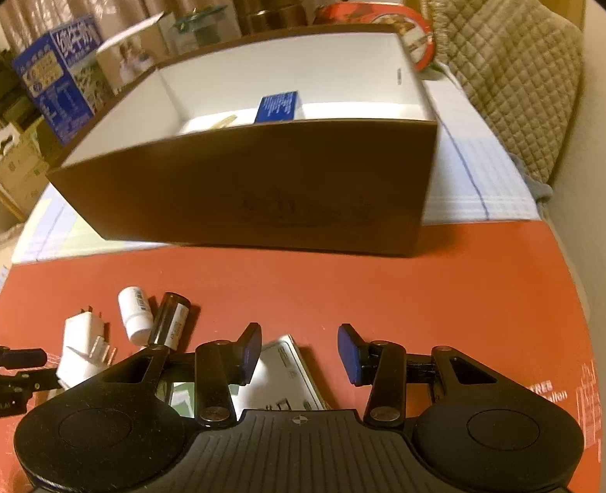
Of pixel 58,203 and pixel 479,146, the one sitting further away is pixel 58,203.
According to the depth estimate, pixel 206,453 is 4.2cm from the camera.
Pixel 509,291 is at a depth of 18.6cm.
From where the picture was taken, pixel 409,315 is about 19.5cm away.
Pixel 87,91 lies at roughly 35.0cm from the camera.
